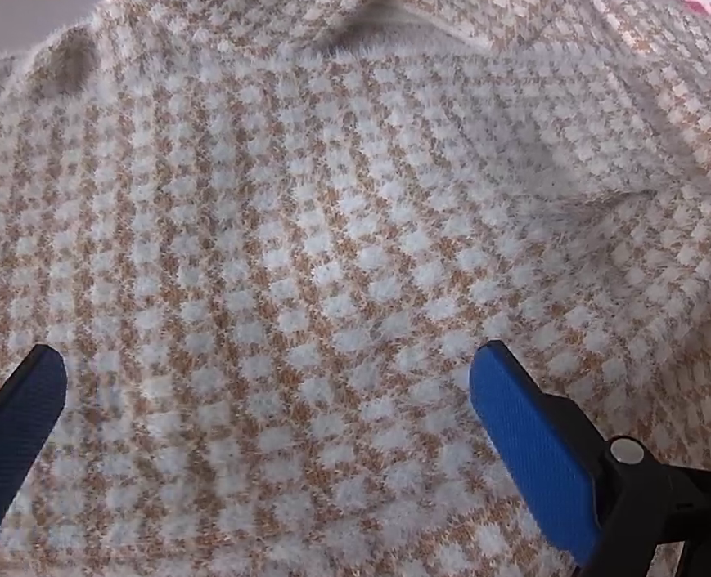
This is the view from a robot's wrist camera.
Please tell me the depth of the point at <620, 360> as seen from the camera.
0.145 metres from the camera.

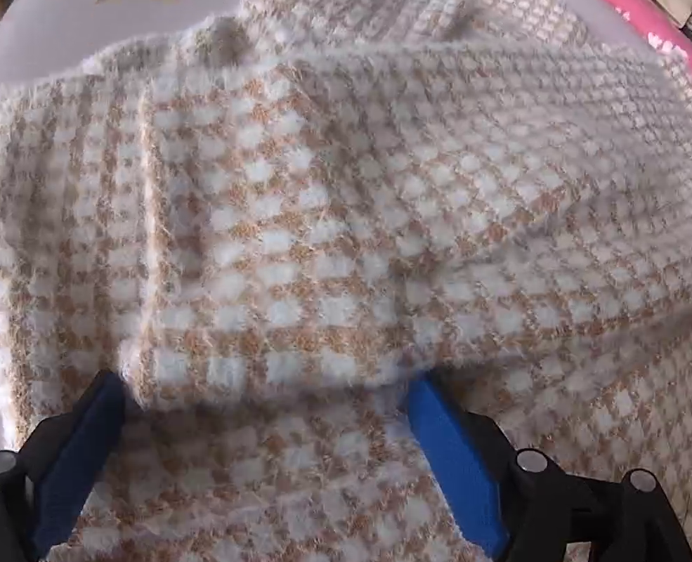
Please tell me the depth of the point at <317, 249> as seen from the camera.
0.114 metres from the camera.

